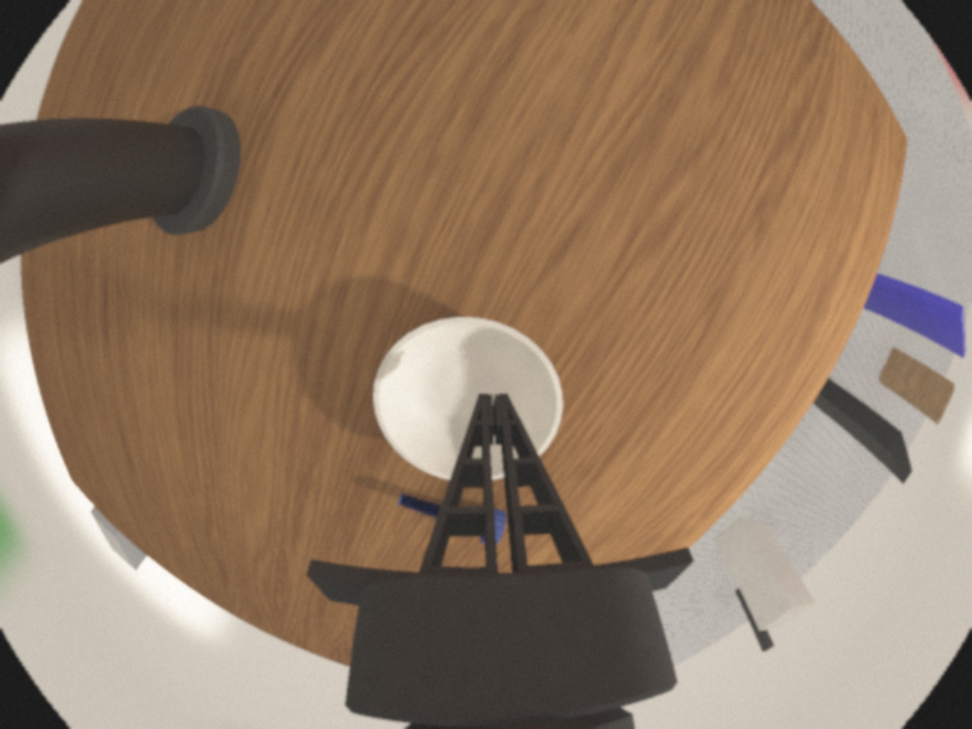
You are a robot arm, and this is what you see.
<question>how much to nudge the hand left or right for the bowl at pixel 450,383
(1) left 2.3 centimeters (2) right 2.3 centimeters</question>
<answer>1</answer>
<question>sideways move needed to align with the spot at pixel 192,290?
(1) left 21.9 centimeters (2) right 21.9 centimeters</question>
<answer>1</answer>
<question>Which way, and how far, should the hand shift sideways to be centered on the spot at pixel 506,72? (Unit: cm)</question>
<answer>Right 1.0 centimeters</answer>
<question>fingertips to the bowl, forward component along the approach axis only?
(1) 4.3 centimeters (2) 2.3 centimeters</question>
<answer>1</answer>
